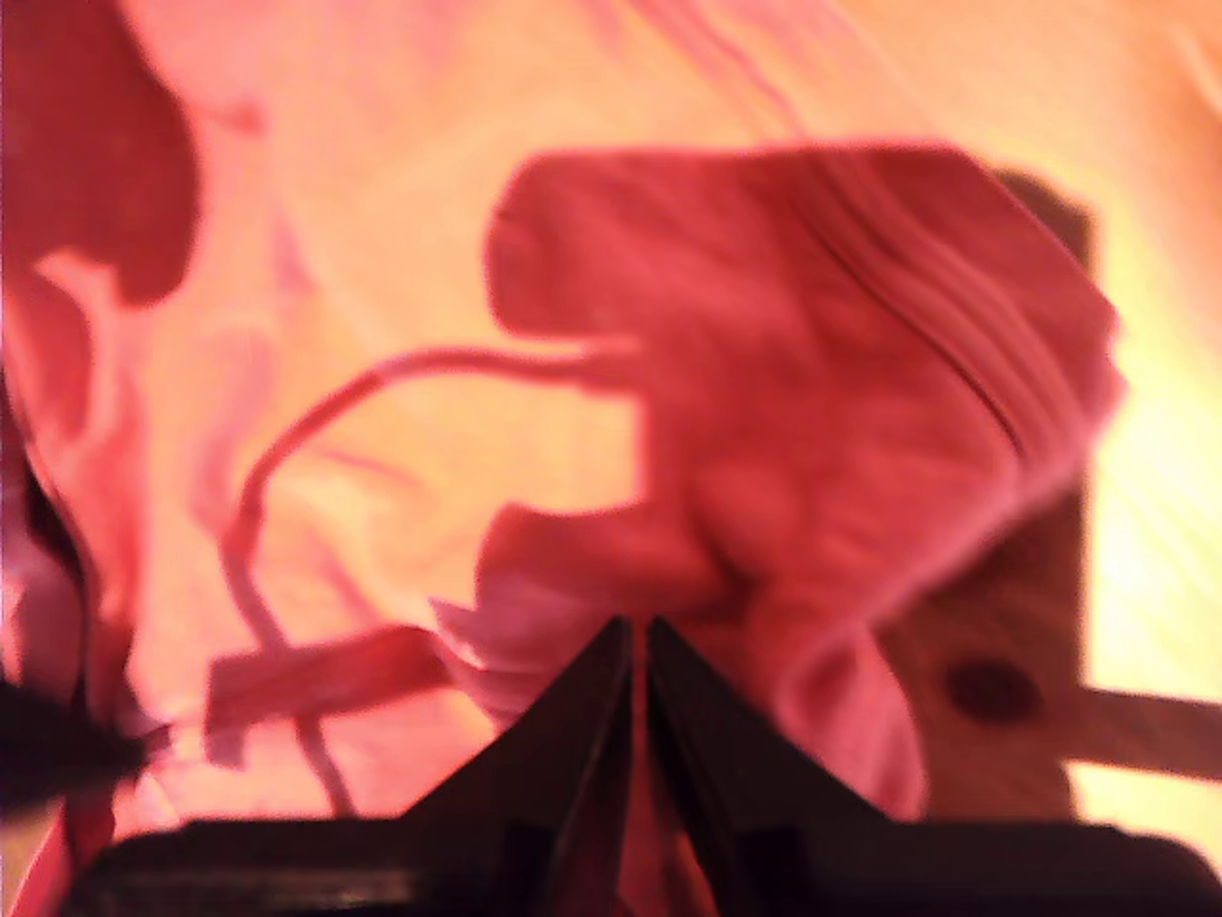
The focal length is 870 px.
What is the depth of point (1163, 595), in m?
0.14
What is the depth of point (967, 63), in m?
0.14
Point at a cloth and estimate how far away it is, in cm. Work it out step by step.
Location: (440, 342)
Edge pixels: (31, 457), (1083, 457)
Apparent size = 1083 − 31 = 1052 px
Real size ≈ 20.6 cm
Distance from the camera = focal length × real size / apparent size = 870 × 20.6 / 1052 = 17.0 cm
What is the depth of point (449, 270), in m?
0.16
